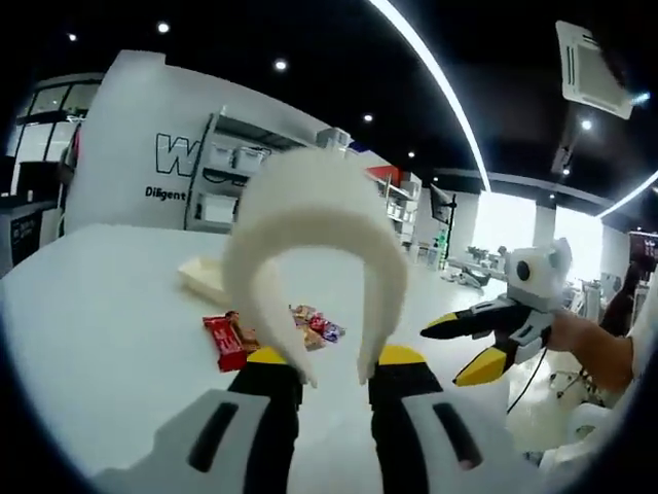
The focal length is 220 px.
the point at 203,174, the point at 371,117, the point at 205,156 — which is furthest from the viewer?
the point at 371,117

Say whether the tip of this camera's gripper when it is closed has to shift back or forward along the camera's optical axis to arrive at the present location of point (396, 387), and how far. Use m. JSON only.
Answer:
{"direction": "back", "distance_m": 0.062}

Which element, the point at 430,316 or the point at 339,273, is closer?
the point at 430,316

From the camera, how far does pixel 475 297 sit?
2.206 ft

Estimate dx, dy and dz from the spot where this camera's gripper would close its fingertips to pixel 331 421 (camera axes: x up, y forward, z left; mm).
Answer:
(-94, 14, -1)

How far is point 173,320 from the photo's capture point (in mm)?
213

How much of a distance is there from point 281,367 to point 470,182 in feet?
19.73

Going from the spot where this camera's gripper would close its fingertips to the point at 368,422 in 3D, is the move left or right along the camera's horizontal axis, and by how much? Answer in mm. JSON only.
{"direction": "right", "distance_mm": 33}

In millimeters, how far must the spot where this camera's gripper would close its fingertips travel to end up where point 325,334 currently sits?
172

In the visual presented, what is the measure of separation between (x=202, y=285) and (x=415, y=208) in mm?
5078

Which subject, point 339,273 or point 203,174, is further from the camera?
point 203,174

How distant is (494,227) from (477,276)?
4.70 metres

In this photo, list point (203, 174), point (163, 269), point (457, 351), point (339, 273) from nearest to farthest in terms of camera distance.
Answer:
point (457, 351) < point (163, 269) < point (339, 273) < point (203, 174)

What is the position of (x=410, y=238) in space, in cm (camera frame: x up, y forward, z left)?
(22.9, 496.8, -184.6)

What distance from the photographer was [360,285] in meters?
0.60

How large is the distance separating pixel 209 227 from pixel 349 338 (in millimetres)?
2361

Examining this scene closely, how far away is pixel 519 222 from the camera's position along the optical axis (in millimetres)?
3719

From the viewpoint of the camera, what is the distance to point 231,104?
2.08 m

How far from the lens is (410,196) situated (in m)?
4.50

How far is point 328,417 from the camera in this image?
142mm

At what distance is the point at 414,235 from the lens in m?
5.26

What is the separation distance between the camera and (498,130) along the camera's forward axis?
2310mm

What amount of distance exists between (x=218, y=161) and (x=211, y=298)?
1971mm

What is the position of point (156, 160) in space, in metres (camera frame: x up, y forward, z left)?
(0.963, 1.640, 1.942)

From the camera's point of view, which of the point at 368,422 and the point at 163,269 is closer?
the point at 368,422

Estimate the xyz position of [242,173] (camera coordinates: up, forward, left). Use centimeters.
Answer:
(72.8, 190.4, 89.6)

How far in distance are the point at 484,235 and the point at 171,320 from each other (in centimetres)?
575.7
